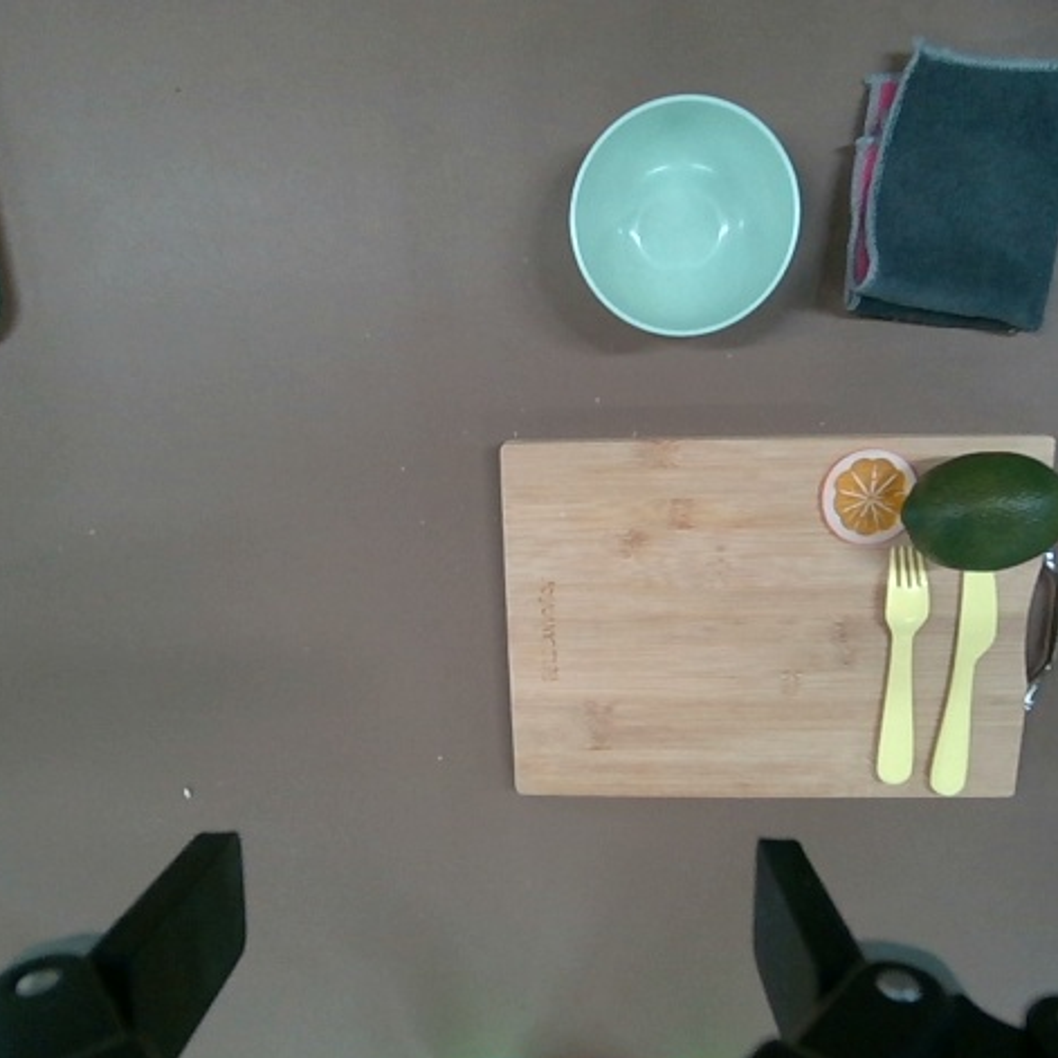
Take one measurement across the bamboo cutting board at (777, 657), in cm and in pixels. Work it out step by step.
Actual size ≈ 23.8 cm
Endpoints: (777, 439), (777, 796)
Apparent size = 796 - 439 = 357 px
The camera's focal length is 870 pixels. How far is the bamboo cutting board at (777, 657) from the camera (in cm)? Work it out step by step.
Depth = focal length * actual size / apparent size = 870 * 23.8 / 357 = 58.0 cm
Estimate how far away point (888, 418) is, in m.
0.526
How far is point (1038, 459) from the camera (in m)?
0.512
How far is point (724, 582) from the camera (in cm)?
54.4
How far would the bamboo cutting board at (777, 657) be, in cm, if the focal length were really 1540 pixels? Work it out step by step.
Depth = focal length * actual size / apparent size = 1540 * 23.8 / 357 = 102.7 cm
